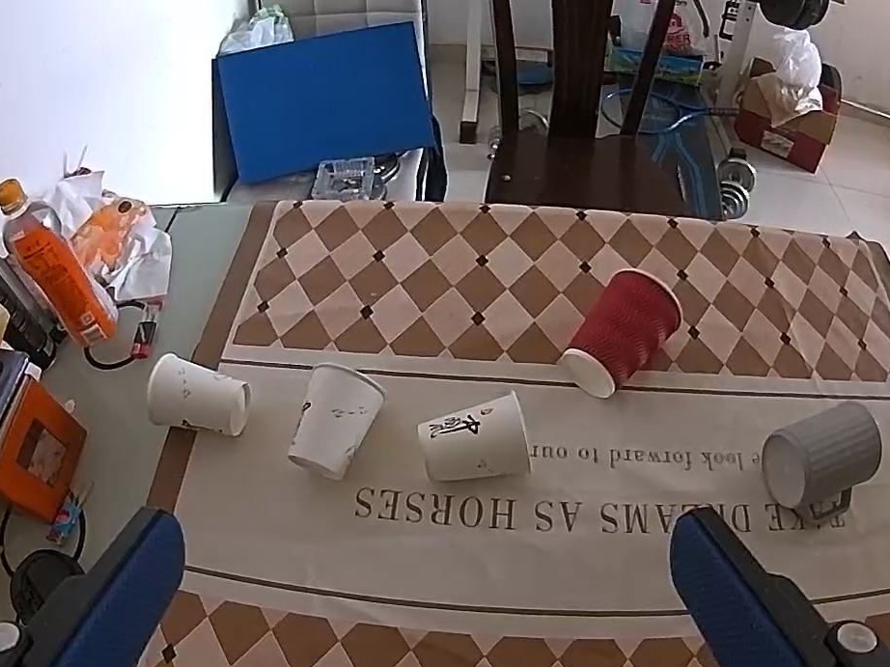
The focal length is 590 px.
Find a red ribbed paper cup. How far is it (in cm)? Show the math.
Location: (623, 321)
Endpoints: (583, 390), (659, 282)
Size in pixels = √((659 - 583)² + (390 - 282)²) = 132 px
Real size ≈ 13.2 cm
Distance from the camera = focal length · real size / size in pixels = 590 · 13.2 / 132 = 59.0 cm
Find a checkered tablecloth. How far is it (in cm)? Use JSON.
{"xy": [516, 659], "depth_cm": 43.7}
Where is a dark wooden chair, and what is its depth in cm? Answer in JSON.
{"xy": [574, 70], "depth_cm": 124.8}
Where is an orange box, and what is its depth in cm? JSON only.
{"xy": [34, 457], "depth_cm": 48.8}
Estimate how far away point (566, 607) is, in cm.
46.0
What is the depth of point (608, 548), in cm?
48.8
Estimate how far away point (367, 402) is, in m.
0.537
